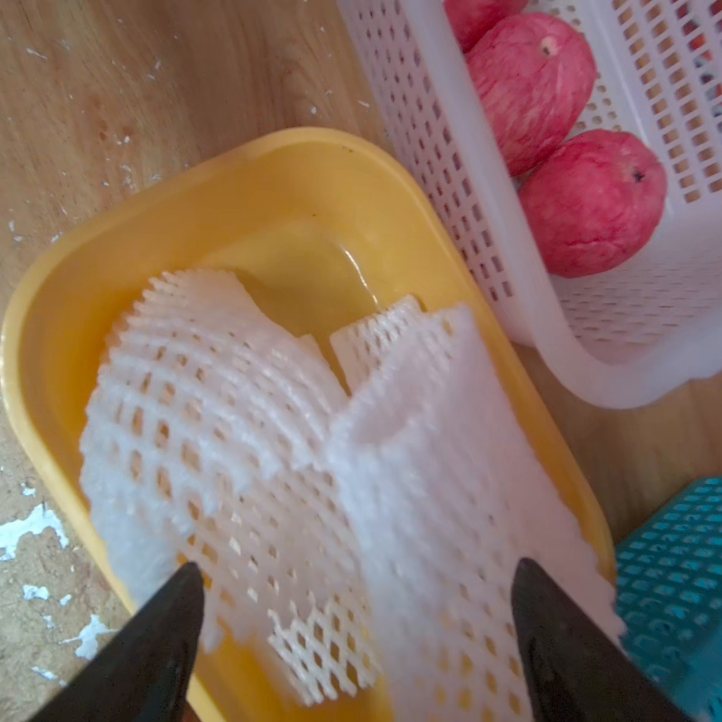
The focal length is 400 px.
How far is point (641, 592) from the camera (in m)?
0.20
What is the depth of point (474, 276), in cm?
18.0
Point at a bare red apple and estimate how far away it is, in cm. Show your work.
Pixel: (594, 194)
Edge pixels: (572, 139), (623, 261)
Size in the image = √((623 - 572)² + (261 - 139)²) = 132 px
Physical size ≈ 6.5 cm
Distance = focal length · physical size / size in the image = 400 · 6.5 / 132 = 19.7 cm
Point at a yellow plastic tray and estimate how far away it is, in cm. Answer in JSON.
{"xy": [301, 212], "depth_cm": 20.9}
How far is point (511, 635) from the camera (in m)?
0.13
